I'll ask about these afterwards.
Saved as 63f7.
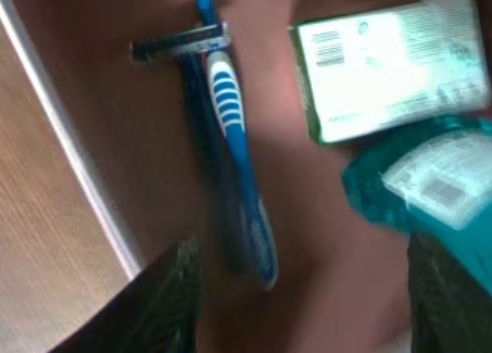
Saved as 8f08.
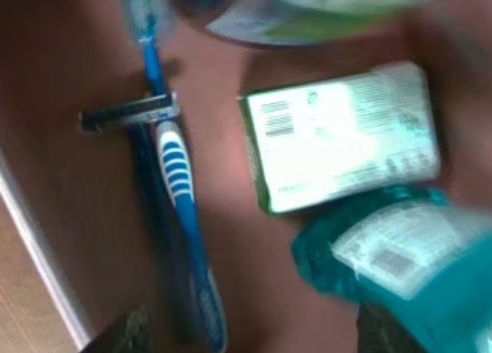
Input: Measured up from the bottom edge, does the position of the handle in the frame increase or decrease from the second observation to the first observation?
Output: increase
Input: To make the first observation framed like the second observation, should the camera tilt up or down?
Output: up
